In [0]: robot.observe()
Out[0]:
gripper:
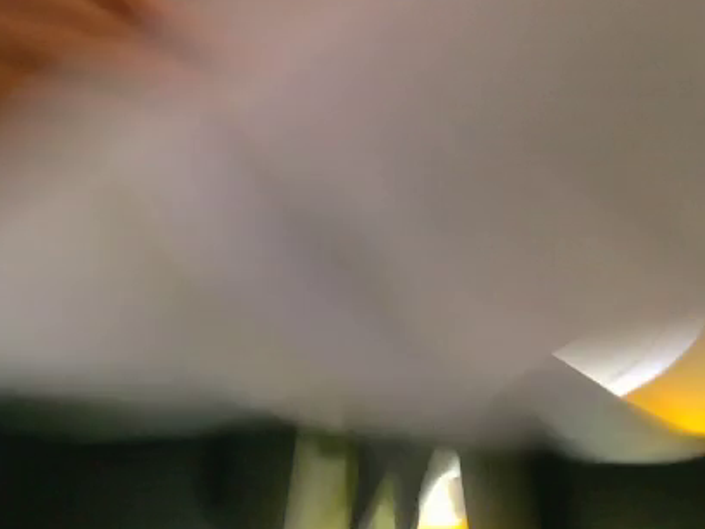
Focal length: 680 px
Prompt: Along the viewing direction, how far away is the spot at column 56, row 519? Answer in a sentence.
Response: Along the camera's viewing axis, the spot at column 56, row 519 is 4.9 centimetres out.

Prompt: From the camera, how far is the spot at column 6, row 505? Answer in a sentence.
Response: Seen from the camera, the spot at column 6, row 505 lies at a depth of 4.3 centimetres.

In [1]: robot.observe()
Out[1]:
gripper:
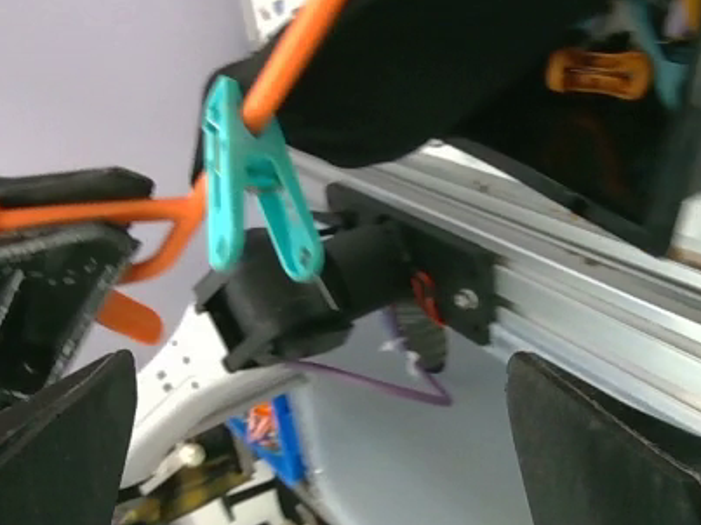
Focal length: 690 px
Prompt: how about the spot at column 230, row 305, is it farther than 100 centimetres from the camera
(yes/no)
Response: no

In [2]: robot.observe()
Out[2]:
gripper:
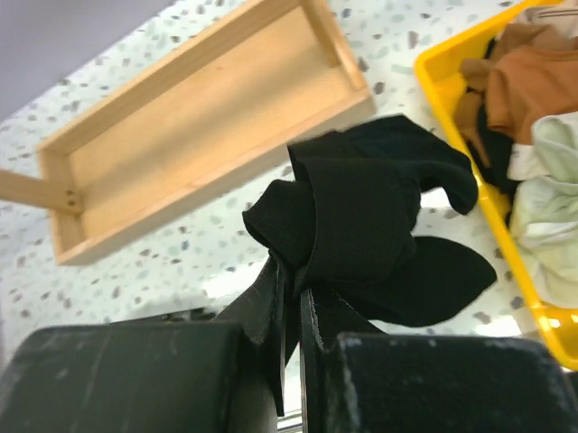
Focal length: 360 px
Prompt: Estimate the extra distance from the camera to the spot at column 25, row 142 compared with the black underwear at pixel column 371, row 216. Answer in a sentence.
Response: The range offset of the spot at column 25, row 142 beyond the black underwear at pixel column 371, row 216 is 62.9 centimetres.

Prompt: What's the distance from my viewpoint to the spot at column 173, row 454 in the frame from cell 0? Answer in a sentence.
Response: From where the picture was taken, the spot at column 173, row 454 in the frame from cell 0 is about 6.8 centimetres away.

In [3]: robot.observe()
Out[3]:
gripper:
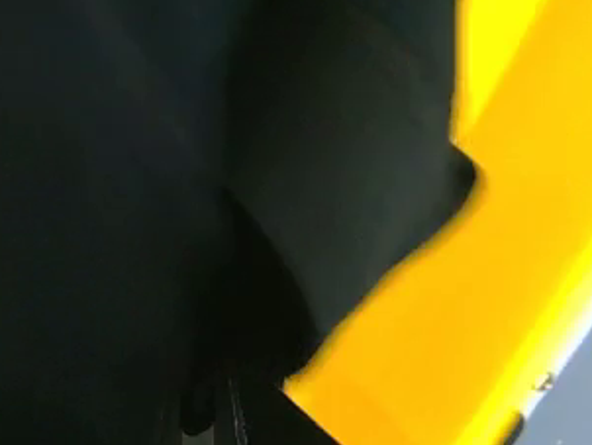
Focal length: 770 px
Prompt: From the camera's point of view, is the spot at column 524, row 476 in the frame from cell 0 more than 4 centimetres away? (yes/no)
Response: yes

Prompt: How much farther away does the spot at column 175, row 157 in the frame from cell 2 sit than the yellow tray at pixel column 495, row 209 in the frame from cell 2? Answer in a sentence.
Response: The spot at column 175, row 157 in the frame from cell 2 is more remote from the camera than the yellow tray at pixel column 495, row 209 in the frame from cell 2 by 22.2 centimetres.

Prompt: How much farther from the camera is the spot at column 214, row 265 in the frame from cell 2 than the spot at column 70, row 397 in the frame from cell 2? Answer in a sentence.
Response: Relative to the spot at column 70, row 397 in the frame from cell 2, the spot at column 214, row 265 in the frame from cell 2 is further back by 51.7 centimetres.

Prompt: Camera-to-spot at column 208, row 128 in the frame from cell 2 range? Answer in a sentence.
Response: The depth of the spot at column 208, row 128 in the frame from cell 2 is 57.8 centimetres.

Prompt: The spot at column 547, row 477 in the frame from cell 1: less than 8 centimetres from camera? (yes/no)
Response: no

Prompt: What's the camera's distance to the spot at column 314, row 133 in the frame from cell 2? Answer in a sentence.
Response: Measured from the camera, the spot at column 314, row 133 in the frame from cell 2 is 48.0 centimetres away.

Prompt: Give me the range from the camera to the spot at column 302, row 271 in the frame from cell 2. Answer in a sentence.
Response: The camera is separated from the spot at column 302, row 271 in the frame from cell 2 by 10.8 centimetres.

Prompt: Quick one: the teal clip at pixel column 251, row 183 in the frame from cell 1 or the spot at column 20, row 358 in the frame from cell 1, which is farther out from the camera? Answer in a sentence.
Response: Of the spot at column 20, row 358 in the frame from cell 1 and the teal clip at pixel column 251, row 183 in the frame from cell 1, the camera is farther from the spot at column 20, row 358 in the frame from cell 1.

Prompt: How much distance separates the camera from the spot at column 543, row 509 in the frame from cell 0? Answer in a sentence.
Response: The spot at column 543, row 509 in the frame from cell 0 lies at roughly 6.9 centimetres from the camera.

